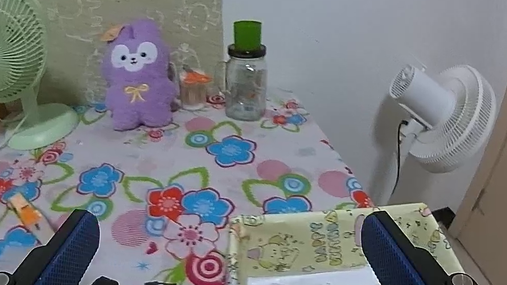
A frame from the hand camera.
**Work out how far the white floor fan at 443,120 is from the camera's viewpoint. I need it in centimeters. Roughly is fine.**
64 centimeters.

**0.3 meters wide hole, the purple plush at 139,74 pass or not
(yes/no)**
Yes.

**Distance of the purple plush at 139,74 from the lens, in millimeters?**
575 millimeters.

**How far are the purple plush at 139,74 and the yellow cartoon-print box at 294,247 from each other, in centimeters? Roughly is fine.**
43 centimeters.

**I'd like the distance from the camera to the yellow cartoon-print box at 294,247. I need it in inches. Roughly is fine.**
11 inches.

